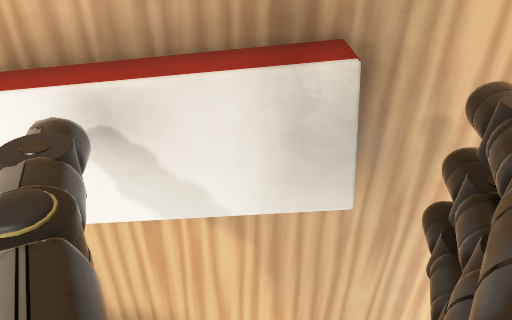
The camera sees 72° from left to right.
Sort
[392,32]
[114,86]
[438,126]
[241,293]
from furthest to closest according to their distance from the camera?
[241,293]
[438,126]
[392,32]
[114,86]

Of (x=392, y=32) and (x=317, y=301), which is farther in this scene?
(x=317, y=301)

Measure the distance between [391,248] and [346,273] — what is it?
0.044 meters

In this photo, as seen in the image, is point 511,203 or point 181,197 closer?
point 511,203

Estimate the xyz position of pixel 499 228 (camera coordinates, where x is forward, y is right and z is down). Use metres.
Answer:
(0.072, 0.050, 0.014)

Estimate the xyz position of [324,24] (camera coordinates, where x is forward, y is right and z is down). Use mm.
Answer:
(196, 38, -76)

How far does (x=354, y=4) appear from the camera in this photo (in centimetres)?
19.0

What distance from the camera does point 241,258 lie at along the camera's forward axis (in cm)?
29.3

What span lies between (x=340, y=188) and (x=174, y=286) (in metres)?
0.194

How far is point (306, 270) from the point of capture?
0.976ft

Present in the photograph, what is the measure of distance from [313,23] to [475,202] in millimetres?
125

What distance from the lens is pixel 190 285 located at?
1.028 feet

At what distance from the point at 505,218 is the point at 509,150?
0.036m

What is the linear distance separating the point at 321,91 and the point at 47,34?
16.3 centimetres

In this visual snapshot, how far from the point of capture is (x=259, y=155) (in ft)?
0.621

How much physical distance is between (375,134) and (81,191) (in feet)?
0.584

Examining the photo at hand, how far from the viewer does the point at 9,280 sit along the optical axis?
0.250 ft

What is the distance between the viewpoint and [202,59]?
0.620 ft

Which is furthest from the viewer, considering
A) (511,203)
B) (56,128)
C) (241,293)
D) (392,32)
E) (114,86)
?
(241,293)

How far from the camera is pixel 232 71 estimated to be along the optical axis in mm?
167

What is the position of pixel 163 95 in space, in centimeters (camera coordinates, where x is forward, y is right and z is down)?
(17.4, -4.6, -3.2)

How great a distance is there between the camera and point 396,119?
0.734 feet

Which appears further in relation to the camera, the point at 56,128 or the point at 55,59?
the point at 55,59
